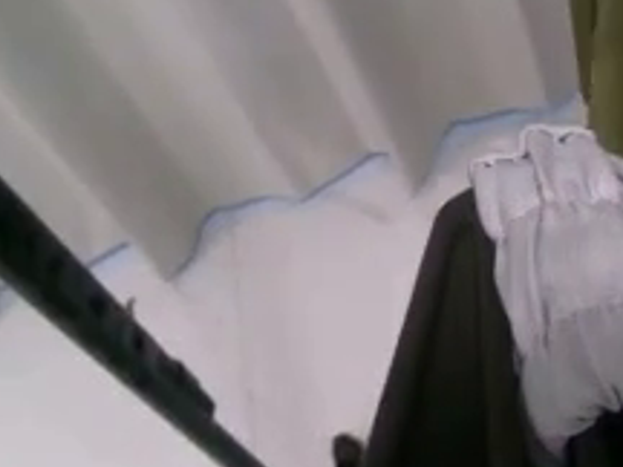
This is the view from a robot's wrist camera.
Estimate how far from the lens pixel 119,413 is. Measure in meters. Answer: 1.37
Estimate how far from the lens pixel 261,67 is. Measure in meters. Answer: 1.31
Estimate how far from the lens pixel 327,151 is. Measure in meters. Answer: 1.45
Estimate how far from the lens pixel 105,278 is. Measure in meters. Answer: 1.55
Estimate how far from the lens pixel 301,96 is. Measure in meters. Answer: 1.36
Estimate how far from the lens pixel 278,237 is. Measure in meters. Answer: 1.47
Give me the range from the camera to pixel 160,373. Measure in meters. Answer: 0.70
